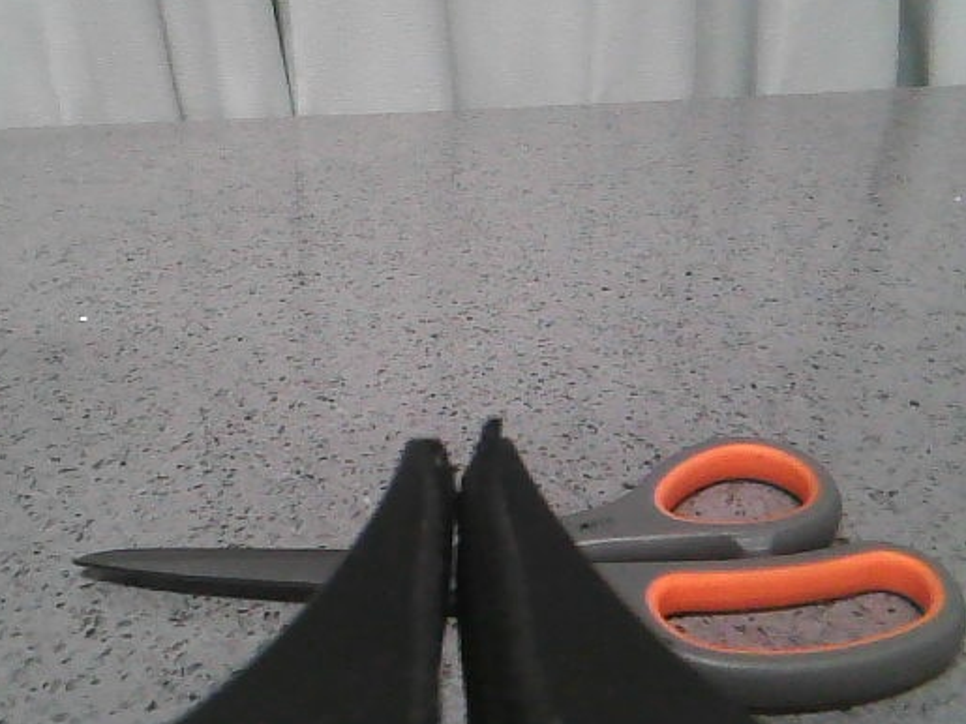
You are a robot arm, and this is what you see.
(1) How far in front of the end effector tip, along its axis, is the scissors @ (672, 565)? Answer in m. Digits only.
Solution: 0.073
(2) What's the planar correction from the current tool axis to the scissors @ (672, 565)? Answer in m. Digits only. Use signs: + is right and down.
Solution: (0.049, 0.070)
